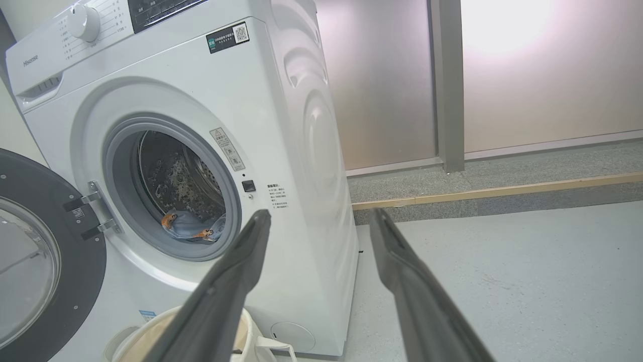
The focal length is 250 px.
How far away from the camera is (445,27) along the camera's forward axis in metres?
1.015

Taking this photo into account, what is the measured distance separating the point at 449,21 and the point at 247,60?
1025mm

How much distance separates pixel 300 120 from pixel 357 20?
93.7cm

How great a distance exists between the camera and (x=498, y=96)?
1.137 metres

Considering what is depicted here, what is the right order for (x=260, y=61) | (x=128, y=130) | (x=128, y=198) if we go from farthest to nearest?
(x=128, y=198) → (x=128, y=130) → (x=260, y=61)

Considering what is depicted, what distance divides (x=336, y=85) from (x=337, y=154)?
63.4 centimetres

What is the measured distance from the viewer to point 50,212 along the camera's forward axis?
47.7 cm

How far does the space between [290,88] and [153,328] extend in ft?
2.054

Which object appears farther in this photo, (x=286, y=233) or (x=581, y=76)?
(x=581, y=76)

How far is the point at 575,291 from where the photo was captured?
2.007 ft

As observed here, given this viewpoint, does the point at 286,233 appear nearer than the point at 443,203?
Yes

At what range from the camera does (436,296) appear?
0.217 feet

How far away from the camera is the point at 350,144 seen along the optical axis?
1.368m

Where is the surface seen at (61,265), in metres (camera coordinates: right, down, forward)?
(-0.538, 0.180, 0.489)

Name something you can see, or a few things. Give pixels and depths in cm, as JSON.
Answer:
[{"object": "wooden strip", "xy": [503, 191], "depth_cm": 98.7}]

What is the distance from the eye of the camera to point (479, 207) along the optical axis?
3.362 feet

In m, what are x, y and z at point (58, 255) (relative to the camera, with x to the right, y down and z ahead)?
(-0.540, 0.156, 0.484)

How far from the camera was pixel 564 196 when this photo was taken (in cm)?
93.6
